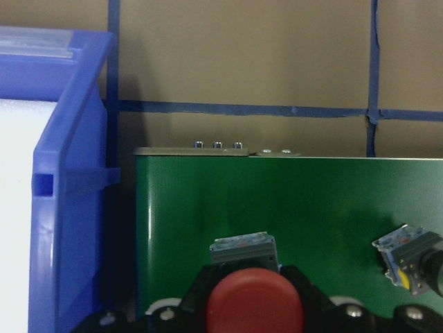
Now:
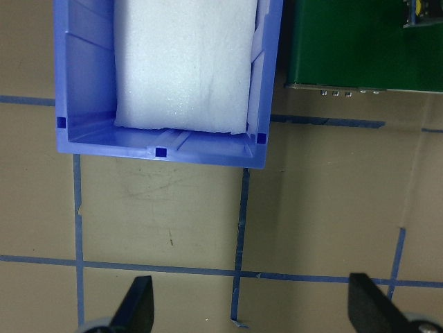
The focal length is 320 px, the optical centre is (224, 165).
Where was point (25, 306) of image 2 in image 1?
out of view
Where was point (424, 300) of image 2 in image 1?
out of view
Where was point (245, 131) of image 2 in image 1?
out of view
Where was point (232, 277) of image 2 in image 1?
out of view
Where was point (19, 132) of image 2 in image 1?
out of view
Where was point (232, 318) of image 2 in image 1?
out of view
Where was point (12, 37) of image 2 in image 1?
out of view
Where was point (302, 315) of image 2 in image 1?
out of view
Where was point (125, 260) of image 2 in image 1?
out of view
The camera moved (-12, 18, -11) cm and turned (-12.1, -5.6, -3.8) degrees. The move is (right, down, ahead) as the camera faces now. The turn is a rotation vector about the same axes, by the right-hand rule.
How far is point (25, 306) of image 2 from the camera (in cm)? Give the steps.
Match in image 1: out of view, so can't triangulate
Depth ≈ 50.1 cm
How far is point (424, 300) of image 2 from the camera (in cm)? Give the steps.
Match in image 1: out of view, so can't triangulate
Depth ≈ 50.0 cm
